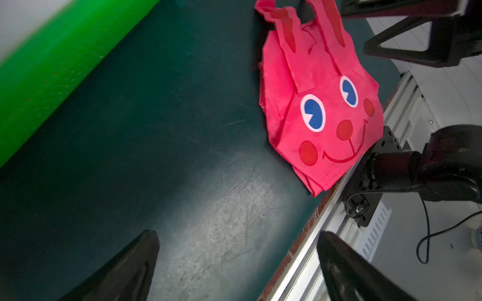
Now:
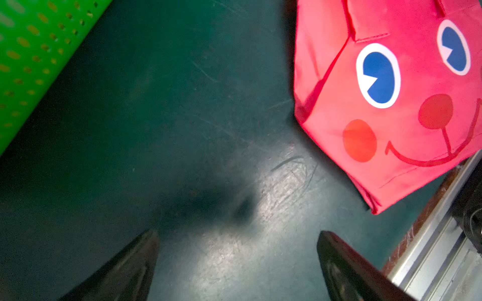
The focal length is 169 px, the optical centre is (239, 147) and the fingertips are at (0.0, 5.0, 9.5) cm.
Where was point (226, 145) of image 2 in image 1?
[193, 149]
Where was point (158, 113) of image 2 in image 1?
[143, 125]
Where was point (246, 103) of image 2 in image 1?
[208, 122]
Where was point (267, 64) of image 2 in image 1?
[223, 96]
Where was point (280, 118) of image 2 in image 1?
[232, 134]
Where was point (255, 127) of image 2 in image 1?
[214, 138]
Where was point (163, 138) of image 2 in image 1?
[146, 142]
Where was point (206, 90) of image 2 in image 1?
[180, 111]
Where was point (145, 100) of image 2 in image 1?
[134, 115]
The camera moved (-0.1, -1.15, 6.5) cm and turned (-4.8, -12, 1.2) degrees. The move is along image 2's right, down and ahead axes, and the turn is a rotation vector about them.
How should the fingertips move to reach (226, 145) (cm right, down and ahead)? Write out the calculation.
In image 1: (193, 149)
Lens distortion: small
Corrected for the turn = (193, 149) rotated by (4.8, 12, -1.2) degrees = (229, 136)
Parallax in y = 136 - 145 = -9 px, too small to triangulate
Estimated depth ≈ 13.9 cm
Right of the camera = (x - centre x) · depth / focal length = (226 - 239) · 13.9 / 169 = -1.1 cm
Down from the camera = (y - centre y) · depth / focal length = (145 - 147) · 13.9 / 169 = -0.2 cm
From the fingertips = (right, down, depth) - fingertips = (-1.1, -0.2, 13.9) - (0.0, 5.0, 9.5) = (-1.1, -5.2, 4.4) cm
Between the fingers? no
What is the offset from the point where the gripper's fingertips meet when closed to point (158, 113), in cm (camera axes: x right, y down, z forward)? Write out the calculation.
In image 1: (143, 125)
Lens distortion: small
Corrected for the turn = (143, 125) rotated by (4.8, 12, -1.2) degrees = (184, 115)
Parallax in x = 184 - 158 = 26 px
Pixels from centre = 184 - 239 = -55 px
Depth = (focal length · move right - pixels from centre · move ahead) / parallax = (169 · (-0.1) - (-55) · 6.5) / 26 = (-16.9 - (-357.5)) / 26 = 340.6 / 26 = 13.1 cm
Right of the camera = (x - centre x) · depth / focal length = (158 - 239) · 13.1 / 169 = -6.3 cm
Down from the camera = (y - centre y) · depth / focal length = (113 - 147) · 13.1 / 169 = -2.6 cm
From the fingertips = (right, down, depth) - fingertips = (-6.3, -2.6, 13.1) - (0.0, 5.0, 9.5) = (-6.3, -7.6, 3.6) cm
Between the fingers? no
